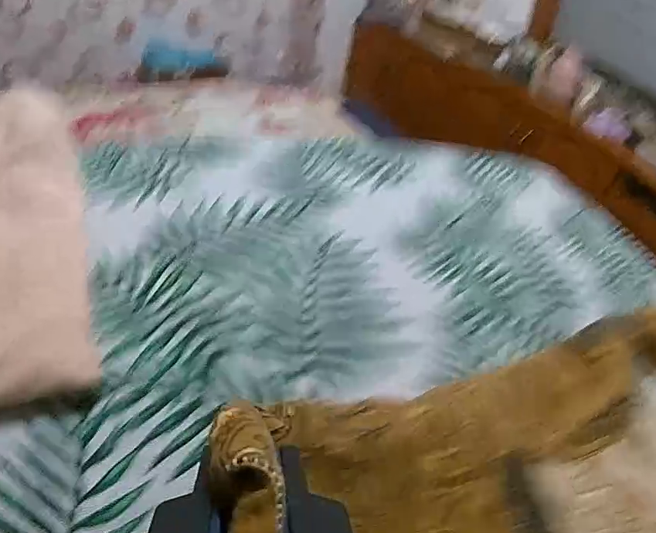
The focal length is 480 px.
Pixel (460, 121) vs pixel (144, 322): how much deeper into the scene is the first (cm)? 161.1 cm
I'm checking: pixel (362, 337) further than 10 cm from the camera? yes
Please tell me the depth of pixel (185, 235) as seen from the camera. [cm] 25.4 cm
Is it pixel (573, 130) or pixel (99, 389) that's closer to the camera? pixel (99, 389)
